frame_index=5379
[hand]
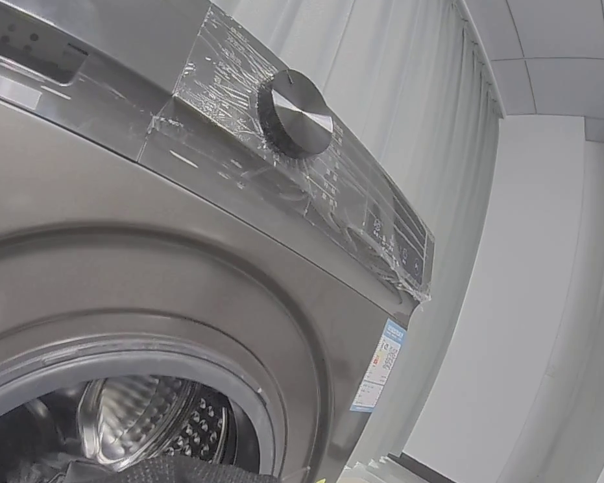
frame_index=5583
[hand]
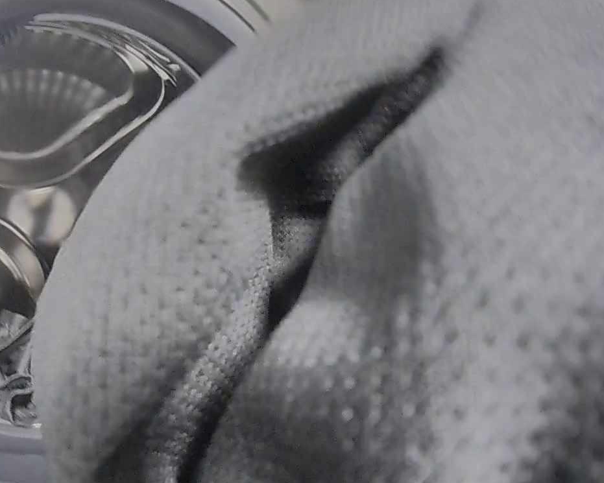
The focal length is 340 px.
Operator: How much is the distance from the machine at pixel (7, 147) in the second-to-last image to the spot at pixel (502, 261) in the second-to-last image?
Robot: about 9.1 ft
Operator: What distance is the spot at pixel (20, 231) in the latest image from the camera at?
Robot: about 1.0 ft
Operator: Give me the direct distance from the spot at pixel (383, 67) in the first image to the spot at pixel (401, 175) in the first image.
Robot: about 1.5 ft
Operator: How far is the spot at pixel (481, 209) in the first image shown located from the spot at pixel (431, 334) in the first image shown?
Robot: about 3.4 ft
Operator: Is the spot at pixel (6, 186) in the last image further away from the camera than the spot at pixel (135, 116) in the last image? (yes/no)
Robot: no
